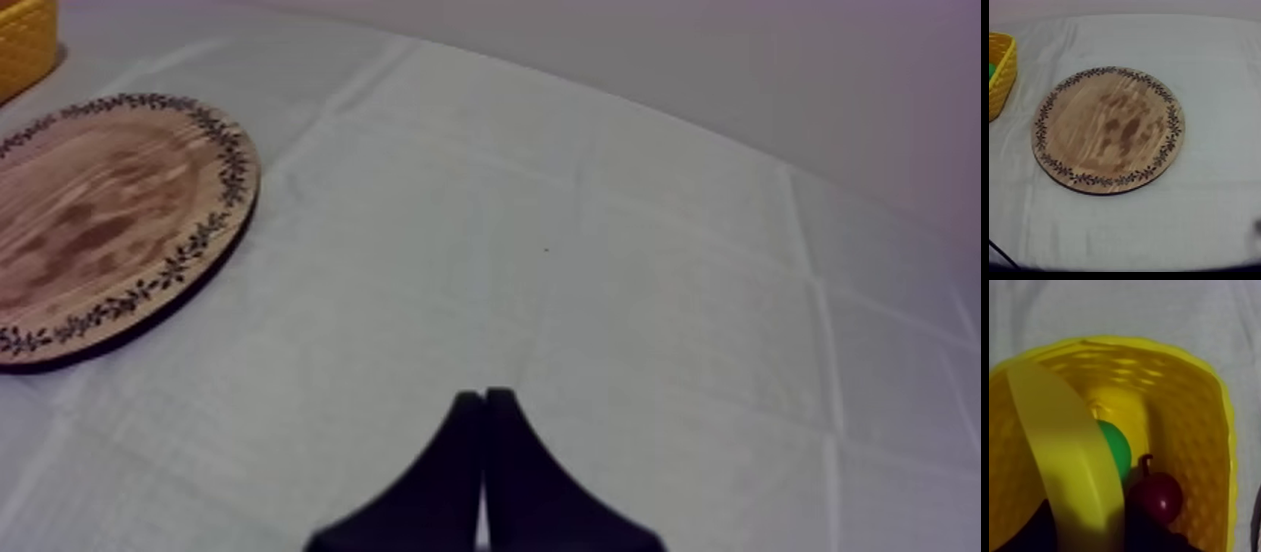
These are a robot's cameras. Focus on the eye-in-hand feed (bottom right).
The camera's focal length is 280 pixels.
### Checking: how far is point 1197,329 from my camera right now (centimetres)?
Around 29.0 centimetres

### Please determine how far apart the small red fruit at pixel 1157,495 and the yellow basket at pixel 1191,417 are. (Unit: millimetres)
Around 76 millimetres

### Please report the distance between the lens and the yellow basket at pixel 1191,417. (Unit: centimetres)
Around 22.1 centimetres

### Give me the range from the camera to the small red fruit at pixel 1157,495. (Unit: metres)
Around 0.242 metres

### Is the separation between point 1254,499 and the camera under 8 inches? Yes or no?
No

